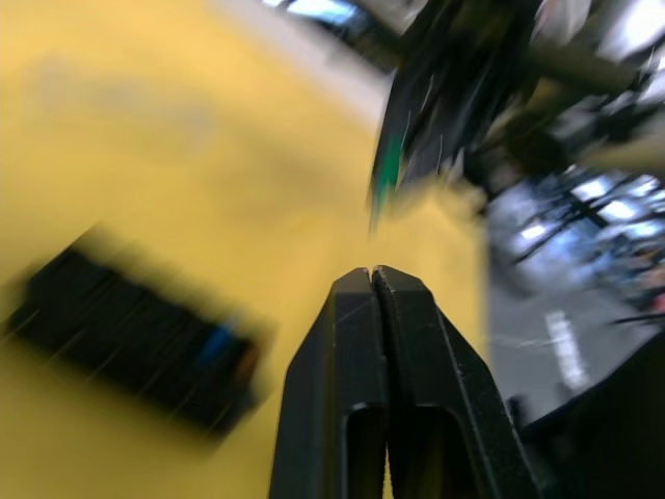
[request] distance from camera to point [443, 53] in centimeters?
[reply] around 14.3 cm
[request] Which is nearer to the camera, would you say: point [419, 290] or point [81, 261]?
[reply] point [419, 290]
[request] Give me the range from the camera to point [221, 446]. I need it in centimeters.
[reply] around 16.9 cm
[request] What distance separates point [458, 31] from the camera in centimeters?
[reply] around 14.5 cm
